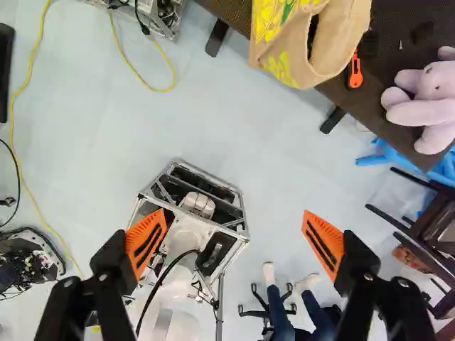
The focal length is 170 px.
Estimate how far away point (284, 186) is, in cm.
133.1
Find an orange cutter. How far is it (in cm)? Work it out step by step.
Location: (355, 73)
Edge pixels: (355, 52), (355, 87)
Size in the image = 87 - 52 = 35 px
True size ≈ 9.1 cm
Distance from the camera = focal length * true size / size in the image = 170 * 9.1 / 35 = 44.2 cm
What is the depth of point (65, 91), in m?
1.02
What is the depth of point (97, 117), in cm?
108.8
